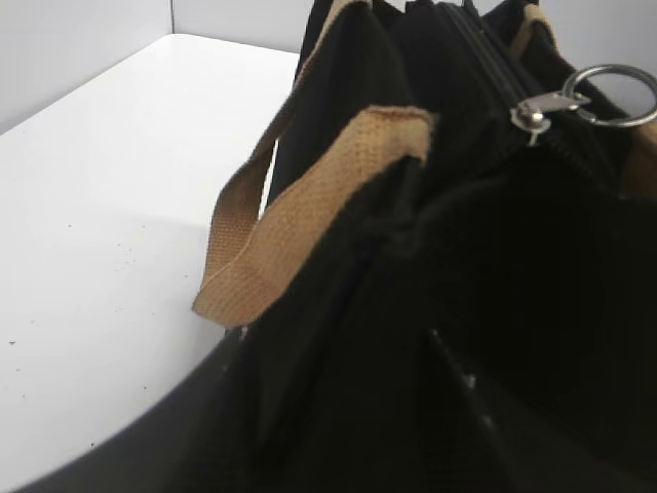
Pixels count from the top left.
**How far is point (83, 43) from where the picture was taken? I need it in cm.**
about 53.7 centimeters

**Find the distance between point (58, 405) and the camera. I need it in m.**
about 0.244 meters

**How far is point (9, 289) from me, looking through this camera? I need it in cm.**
about 30.0 centimeters

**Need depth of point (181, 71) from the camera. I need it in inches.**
about 23.9 inches

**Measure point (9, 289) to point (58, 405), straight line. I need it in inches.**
about 3.7 inches

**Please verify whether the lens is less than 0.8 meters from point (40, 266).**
yep

